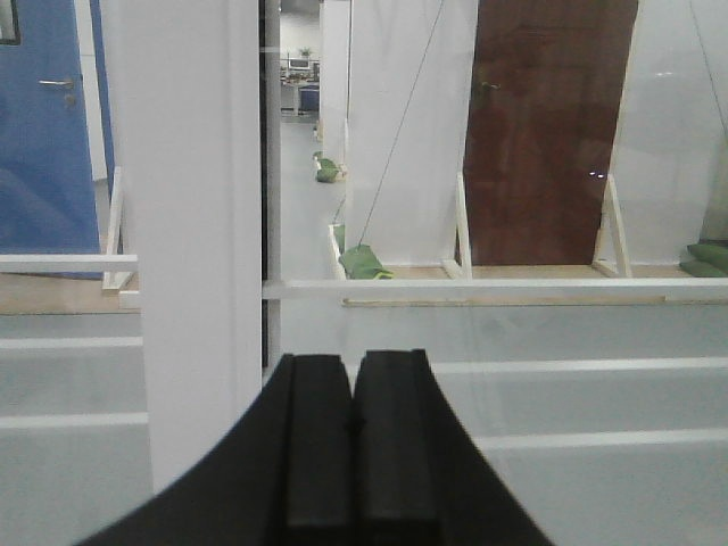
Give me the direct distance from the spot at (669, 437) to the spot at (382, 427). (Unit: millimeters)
around 432mm
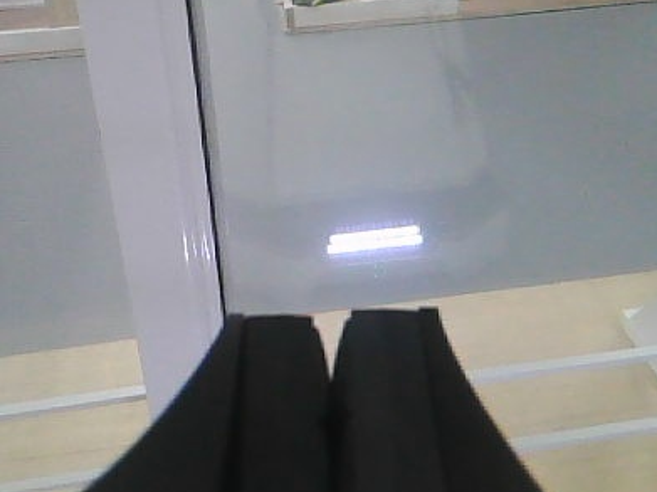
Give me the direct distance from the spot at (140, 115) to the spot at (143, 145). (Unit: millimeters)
around 26mm
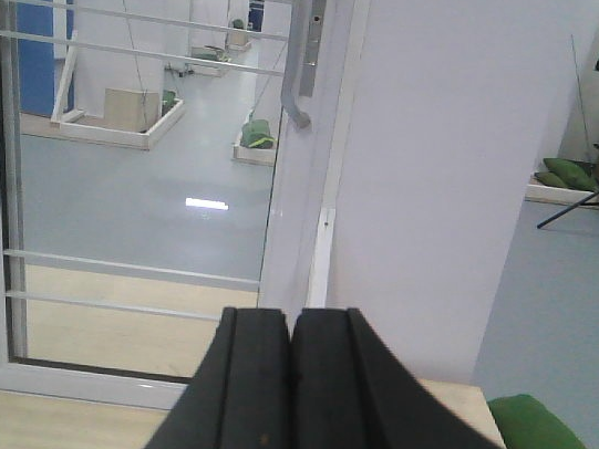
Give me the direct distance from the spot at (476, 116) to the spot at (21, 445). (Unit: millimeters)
around 1214mm
